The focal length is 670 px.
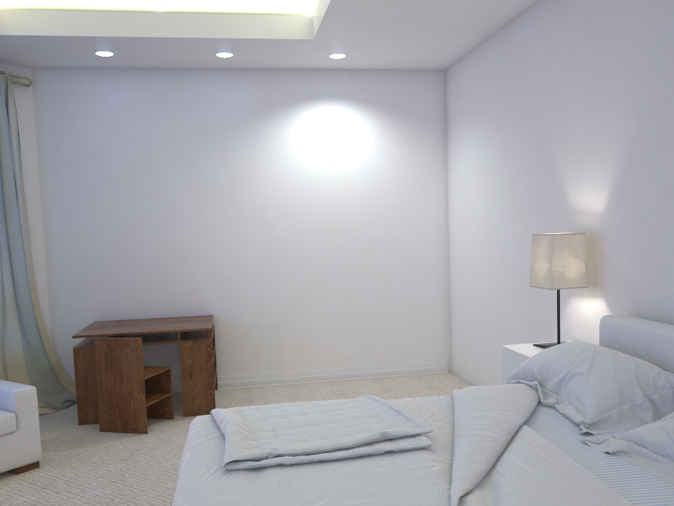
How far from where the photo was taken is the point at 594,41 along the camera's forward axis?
331 cm

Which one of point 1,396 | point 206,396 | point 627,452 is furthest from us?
point 206,396

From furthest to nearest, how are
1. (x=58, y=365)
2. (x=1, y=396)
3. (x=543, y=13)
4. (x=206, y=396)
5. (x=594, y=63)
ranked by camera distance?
1. (x=58, y=365)
2. (x=206, y=396)
3. (x=543, y=13)
4. (x=1, y=396)
5. (x=594, y=63)

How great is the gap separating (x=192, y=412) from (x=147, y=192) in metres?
1.75

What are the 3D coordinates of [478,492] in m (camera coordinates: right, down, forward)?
(0.38, 0.64, 1.74)

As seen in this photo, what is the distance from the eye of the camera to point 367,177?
215 inches

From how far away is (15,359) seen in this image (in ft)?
15.7

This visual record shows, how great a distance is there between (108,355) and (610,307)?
2972mm

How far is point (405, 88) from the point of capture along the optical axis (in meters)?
5.49

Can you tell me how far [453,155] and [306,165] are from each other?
3.87 feet

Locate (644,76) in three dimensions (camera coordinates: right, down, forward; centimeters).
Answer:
(133, -76, 292)

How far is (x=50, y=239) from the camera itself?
5.09 metres

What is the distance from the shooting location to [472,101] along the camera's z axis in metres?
4.96

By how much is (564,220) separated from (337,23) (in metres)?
1.84

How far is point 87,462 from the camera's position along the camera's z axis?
3.68 metres

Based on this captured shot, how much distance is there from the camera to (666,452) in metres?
1.95

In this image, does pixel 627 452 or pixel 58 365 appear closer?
pixel 627 452

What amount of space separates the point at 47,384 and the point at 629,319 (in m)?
4.06

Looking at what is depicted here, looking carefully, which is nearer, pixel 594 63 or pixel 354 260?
pixel 594 63

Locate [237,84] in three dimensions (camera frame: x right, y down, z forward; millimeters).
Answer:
(-772, -1299, 5276)

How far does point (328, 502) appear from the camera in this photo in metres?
1.74

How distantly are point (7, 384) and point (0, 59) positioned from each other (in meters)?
2.41
